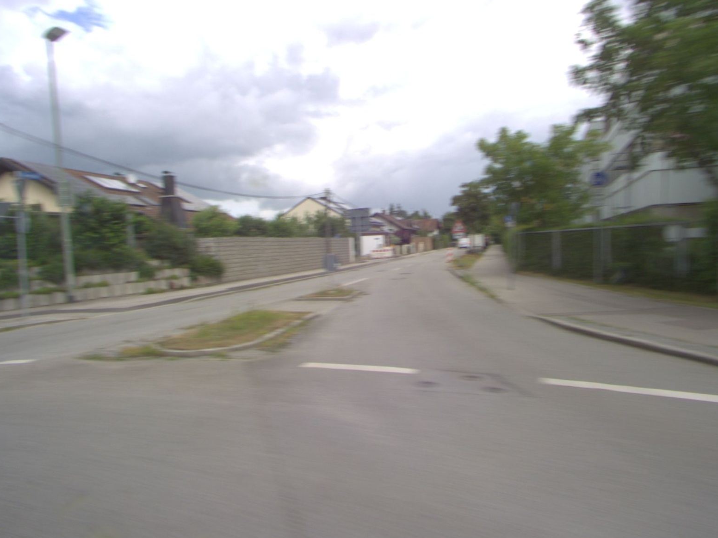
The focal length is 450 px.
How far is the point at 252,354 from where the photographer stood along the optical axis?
23.3 feet

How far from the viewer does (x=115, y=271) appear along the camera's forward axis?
17.0 metres

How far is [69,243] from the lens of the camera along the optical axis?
1505 cm

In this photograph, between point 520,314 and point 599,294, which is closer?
point 520,314

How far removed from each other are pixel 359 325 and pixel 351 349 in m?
2.25

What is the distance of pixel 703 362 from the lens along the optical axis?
5.55 meters

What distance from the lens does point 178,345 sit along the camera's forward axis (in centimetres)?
749

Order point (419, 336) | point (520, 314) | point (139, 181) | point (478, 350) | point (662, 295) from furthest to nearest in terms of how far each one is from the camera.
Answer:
point (139, 181) → point (662, 295) → point (520, 314) → point (419, 336) → point (478, 350)

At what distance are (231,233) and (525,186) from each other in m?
14.2

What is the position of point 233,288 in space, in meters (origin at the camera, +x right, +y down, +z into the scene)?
(-5.23, 0.78, 19.09)

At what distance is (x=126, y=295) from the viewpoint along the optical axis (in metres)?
16.8

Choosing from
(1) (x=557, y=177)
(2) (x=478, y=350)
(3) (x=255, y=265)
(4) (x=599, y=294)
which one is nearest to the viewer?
(2) (x=478, y=350)

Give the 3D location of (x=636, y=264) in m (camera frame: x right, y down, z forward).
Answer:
(7.86, -0.13, 12.68)

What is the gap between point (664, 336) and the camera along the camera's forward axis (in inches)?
264

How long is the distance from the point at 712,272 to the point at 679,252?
3.97ft

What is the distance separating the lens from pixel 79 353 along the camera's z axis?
764 cm

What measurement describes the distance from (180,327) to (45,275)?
7.93 meters

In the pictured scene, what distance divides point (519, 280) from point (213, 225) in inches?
557

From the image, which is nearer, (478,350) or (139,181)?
(478,350)

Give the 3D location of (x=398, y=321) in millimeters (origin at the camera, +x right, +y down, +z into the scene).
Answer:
(836, 1083, 9601)

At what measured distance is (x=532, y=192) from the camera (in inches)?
727

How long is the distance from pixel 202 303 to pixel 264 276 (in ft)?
34.1

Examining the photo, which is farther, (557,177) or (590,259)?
(557,177)
